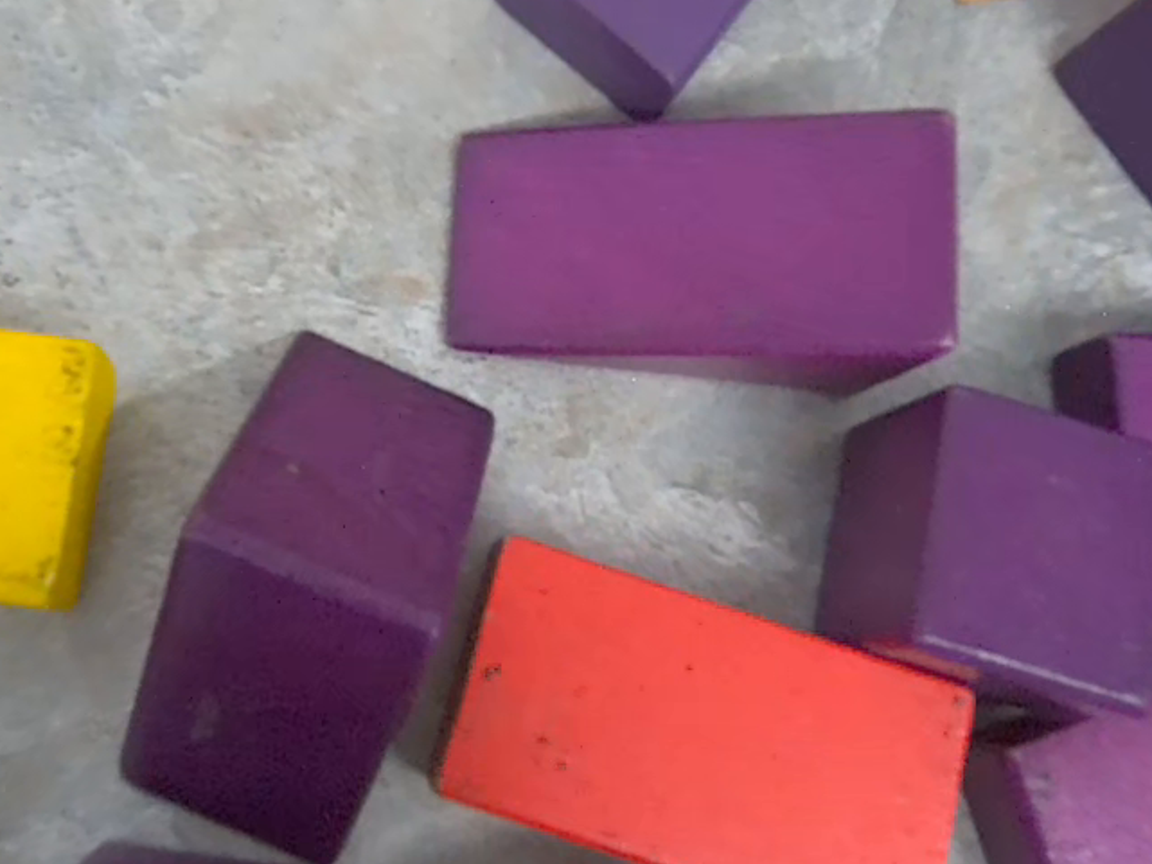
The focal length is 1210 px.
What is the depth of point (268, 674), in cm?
13.1
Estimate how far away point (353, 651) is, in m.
0.129
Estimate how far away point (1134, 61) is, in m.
0.167
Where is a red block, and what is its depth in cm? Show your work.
Location: (673, 733)
Endpoints: (473, 665), (951, 825)
Size in the image = √((951 - 473)² + (825 - 665)²) = 504 px
Real size ≈ 5.9 cm
Depth = focal length × real size / size in the image = 1210 × 5.9 / 504 = 14.2 cm
